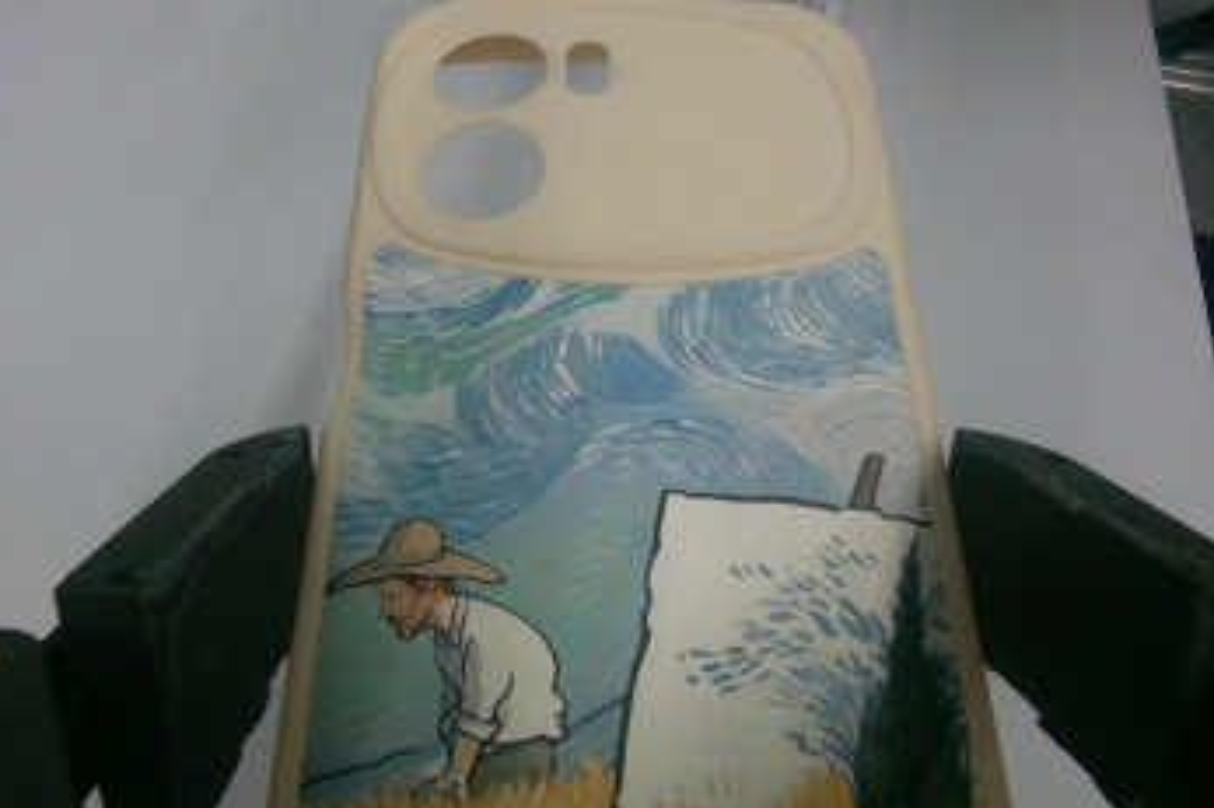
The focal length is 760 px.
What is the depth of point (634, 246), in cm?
9.5
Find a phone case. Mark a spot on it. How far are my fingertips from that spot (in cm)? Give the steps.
Where the fingertips would meet: pixel (624, 470), depth ~ 11.4 cm
Phone case: pixel (634, 638), depth ~ 7.6 cm
Ahead = object depth - fingertip depth = 7.6 - 11.4 = -3.8 cm
Right of the fingertips ~ -0.2 cm
Down from the fingertips ~ 1.4 cm
Straight-line distance = sqrt(ahead**2 + right**2 + down**2) = sqrt((-3.8)**2 + (-0.2)**2 + 1.4**2) = 4.1 cm
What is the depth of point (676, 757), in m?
0.072
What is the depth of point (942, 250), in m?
0.241
